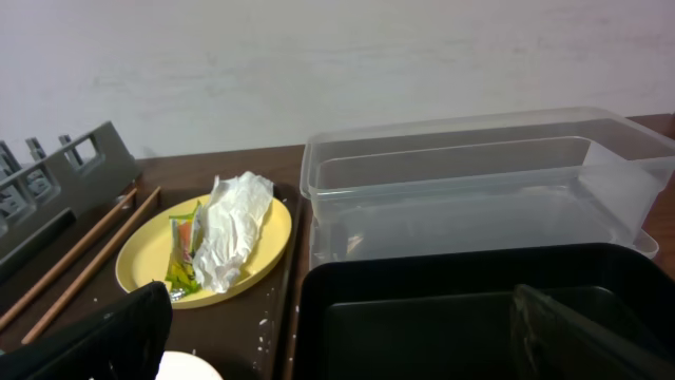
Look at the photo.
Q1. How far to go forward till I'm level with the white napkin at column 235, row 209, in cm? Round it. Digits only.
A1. 28

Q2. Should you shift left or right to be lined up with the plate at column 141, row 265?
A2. left

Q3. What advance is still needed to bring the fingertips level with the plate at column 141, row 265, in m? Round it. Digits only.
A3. 0.22

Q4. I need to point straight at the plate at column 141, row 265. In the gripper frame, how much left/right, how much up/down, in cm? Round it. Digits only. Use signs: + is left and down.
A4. [21, 15]

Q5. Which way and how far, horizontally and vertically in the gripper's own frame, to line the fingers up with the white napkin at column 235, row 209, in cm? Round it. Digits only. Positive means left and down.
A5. [12, 11]

